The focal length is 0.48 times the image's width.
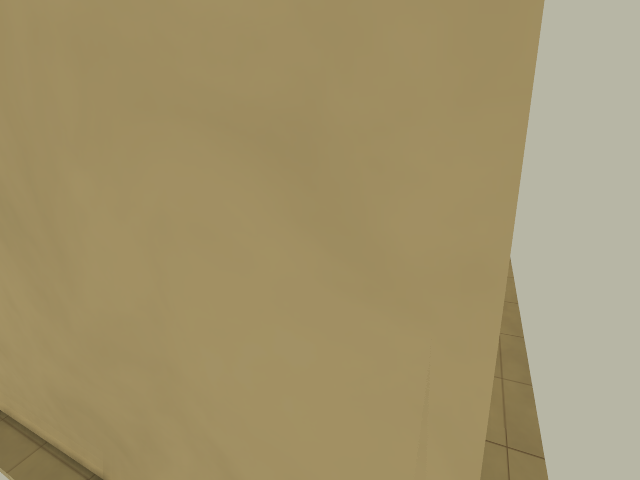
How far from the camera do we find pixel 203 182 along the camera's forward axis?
0.365 metres

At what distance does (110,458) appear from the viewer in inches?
35.55

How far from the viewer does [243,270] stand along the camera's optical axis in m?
0.389

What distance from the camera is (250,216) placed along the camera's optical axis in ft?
1.158

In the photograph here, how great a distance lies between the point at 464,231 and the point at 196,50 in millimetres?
301

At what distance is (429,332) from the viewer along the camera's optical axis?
1.008 ft

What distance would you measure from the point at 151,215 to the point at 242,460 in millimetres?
458

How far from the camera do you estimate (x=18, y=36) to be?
415 mm

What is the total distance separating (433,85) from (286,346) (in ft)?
1.079

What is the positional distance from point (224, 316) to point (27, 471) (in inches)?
49.44

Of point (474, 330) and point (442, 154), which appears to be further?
point (474, 330)

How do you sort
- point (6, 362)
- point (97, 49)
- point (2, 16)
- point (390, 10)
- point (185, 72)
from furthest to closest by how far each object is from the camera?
point (6, 362) → point (2, 16) → point (97, 49) → point (185, 72) → point (390, 10)

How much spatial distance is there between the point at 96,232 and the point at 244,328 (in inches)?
11.65

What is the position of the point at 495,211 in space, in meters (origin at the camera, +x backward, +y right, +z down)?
(-0.244, 0.135, -0.022)

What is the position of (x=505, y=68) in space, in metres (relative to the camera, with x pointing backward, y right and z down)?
(-0.211, 0.124, -0.114)

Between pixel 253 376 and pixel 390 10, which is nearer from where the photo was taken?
pixel 390 10

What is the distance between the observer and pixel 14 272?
71.4 centimetres

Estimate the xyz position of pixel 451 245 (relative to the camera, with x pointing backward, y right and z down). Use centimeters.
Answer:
(-26.8, 11.1, 0.5)

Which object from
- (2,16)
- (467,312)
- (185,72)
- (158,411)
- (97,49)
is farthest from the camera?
(158,411)

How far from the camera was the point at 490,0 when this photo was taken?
0.202 m

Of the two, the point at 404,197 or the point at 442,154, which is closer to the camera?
the point at 442,154

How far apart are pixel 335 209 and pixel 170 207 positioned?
9.09 inches

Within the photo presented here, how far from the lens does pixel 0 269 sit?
2.444 feet
